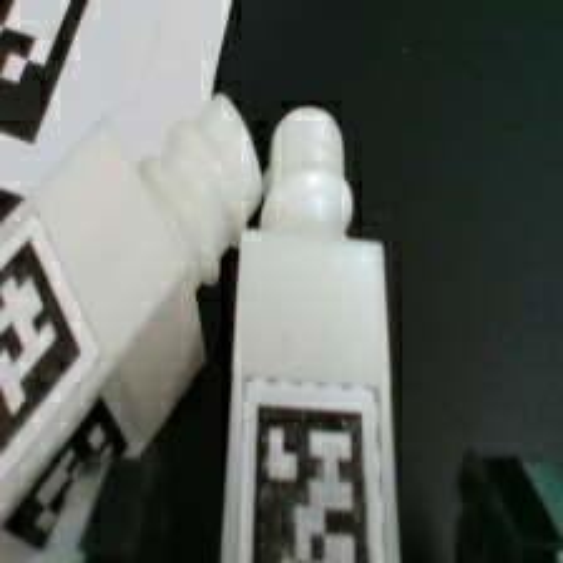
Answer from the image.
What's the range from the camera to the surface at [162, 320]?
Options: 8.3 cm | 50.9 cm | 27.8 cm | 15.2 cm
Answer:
8.3 cm
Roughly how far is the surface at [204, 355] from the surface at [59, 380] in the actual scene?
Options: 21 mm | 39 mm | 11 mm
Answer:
39 mm
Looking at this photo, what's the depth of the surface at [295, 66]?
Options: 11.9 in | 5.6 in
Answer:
5.6 in
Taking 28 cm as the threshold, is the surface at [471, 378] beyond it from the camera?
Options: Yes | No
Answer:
No
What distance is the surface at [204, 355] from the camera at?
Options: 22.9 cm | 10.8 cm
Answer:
10.8 cm
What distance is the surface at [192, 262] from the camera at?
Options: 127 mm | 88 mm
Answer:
88 mm
